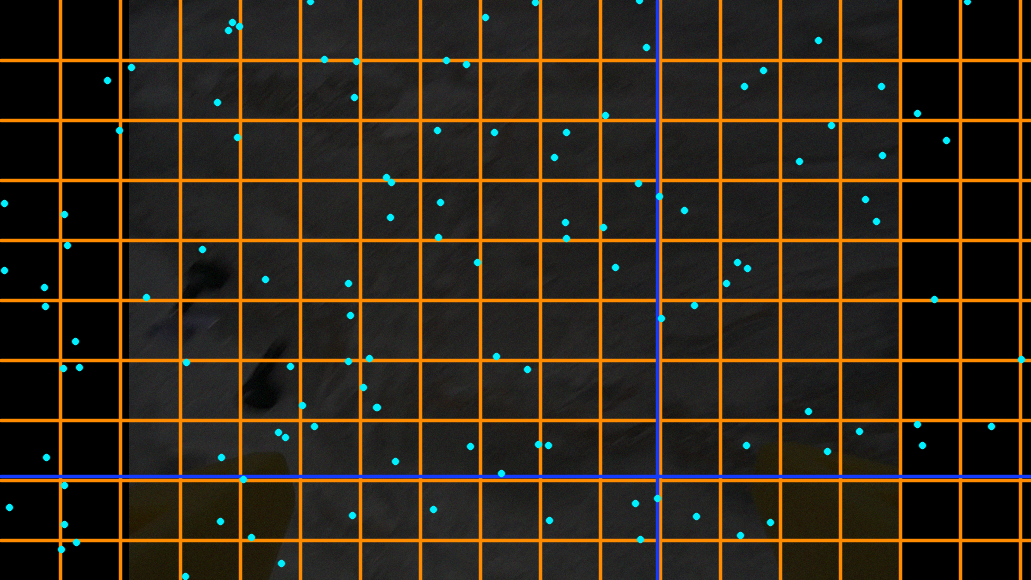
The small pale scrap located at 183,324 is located 225 mm from the end effector's fingertips.
